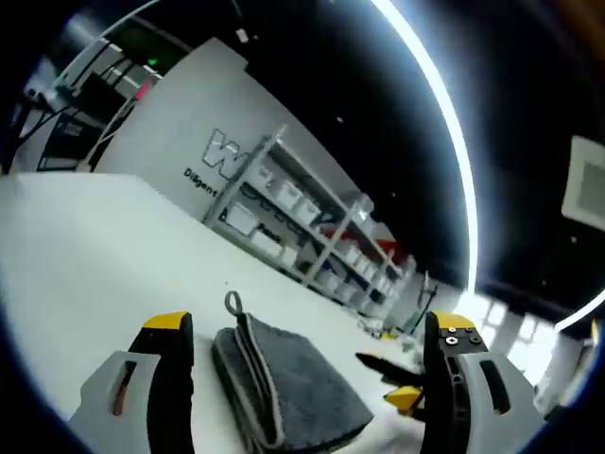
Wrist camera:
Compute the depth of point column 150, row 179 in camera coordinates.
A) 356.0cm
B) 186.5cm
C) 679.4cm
B
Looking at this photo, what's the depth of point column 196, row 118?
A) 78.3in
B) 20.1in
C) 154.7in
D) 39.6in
A
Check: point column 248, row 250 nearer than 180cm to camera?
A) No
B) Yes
A
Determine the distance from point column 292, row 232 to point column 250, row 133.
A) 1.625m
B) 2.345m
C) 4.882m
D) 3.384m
A
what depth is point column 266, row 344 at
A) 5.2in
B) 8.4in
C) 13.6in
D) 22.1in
B
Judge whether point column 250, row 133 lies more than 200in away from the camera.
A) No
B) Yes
A
